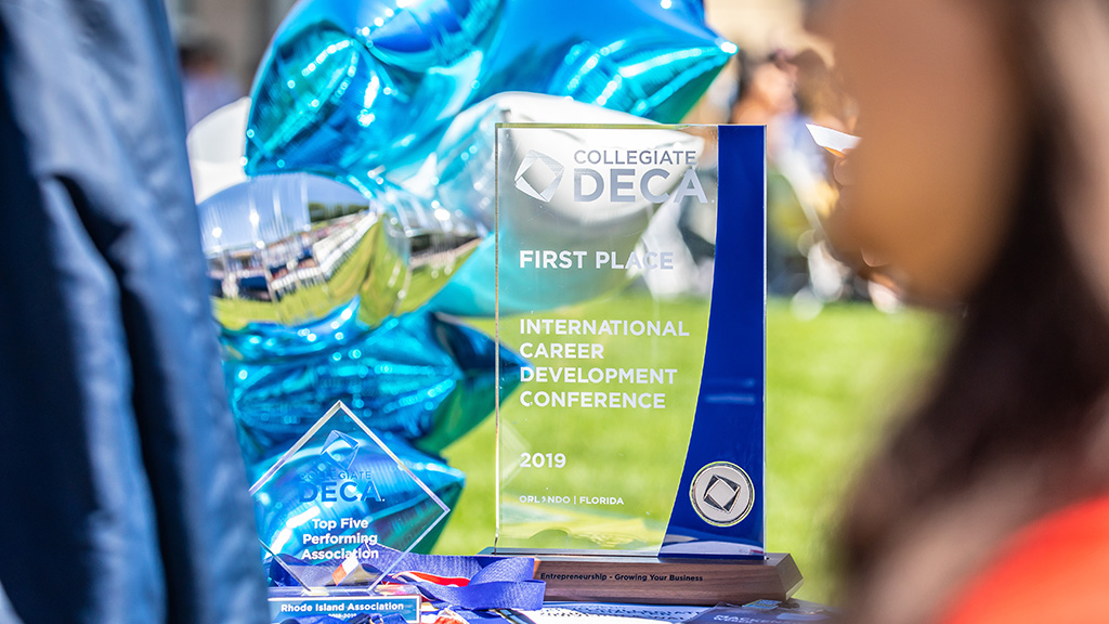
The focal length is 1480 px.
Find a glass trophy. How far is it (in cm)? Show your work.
Position in the image: (630, 343)
Edges: (630, 127), (634, 596)
Apparent size = sqrt((634 - 630)**2 + (596 - 127)**2) = 469 px
True size ~ 27.6 cm
Distance from the camera = focal length * true size / apparent size = 1480 * 27.6 / 469 = 87.1 cm
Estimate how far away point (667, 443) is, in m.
0.872
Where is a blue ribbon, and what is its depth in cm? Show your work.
Position in the image: (467, 597)
Edges: (272, 564), (545, 586)
Apparent size = sqrt((545 - 272)**2 + (586 - 564)**2) = 274 px
True size ~ 16.1 cm
Distance from the camera = focal length * true size / apparent size = 1480 * 16.1 / 274 = 87.0 cm
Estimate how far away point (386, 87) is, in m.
0.908
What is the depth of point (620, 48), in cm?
91.4
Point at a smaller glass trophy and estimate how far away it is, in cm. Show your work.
Position in the image: (341, 521)
Edges: (328, 614), (357, 416)
Apparent size = sqrt((357 - 328)**2 + (614 - 416)**2) = 200 px
True size ~ 11.9 cm
Distance from the camera = focal length * true size / apparent size = 1480 * 11.9 / 200 = 88.1 cm
